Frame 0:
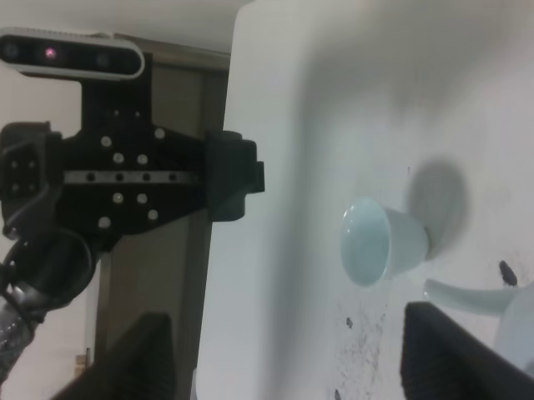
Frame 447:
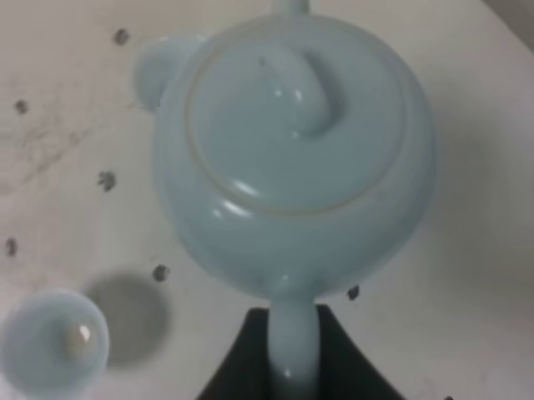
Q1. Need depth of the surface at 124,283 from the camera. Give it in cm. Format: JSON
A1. {"answer_cm": 30.7}

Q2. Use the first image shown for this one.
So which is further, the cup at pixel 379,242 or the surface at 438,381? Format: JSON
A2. {"answer": "cup at pixel 379,242"}

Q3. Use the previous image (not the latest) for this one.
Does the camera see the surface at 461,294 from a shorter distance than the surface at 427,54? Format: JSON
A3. {"answer": true}

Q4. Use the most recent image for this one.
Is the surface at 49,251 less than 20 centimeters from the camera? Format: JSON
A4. {"answer": false}

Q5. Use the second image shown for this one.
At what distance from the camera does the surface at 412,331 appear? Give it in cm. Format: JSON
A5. {"answer_cm": 30.6}

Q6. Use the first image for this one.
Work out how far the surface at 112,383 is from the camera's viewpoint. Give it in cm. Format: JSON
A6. {"answer_cm": 8.8}

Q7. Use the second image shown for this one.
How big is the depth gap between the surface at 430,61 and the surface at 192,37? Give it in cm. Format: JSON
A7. {"answer_cm": 4.4}

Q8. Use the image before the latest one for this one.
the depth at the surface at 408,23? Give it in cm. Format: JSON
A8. {"answer_cm": 35.3}

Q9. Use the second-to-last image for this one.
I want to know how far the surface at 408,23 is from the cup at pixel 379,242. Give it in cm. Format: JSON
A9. {"answer_cm": 15.3}

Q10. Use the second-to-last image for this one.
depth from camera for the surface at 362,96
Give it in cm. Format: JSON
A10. {"answer_cm": 40.0}

